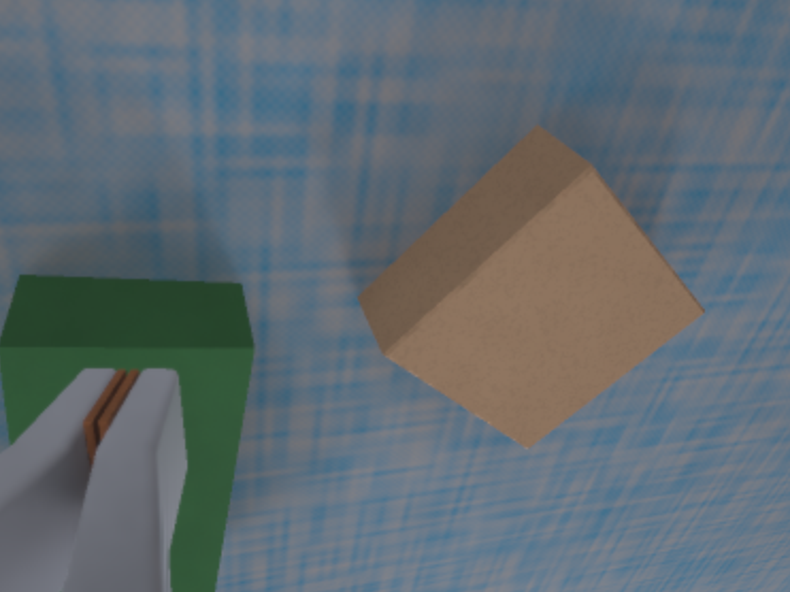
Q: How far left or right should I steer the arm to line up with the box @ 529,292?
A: Right 79 millimeters
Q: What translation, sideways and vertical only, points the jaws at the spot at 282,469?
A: Right 19 millimeters; down 59 millimeters
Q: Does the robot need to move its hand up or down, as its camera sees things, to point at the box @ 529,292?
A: Up
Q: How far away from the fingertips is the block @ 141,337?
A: 21 millimeters
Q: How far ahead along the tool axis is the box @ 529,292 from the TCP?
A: 35 millimeters
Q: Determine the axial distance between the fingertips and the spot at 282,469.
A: 64 millimeters
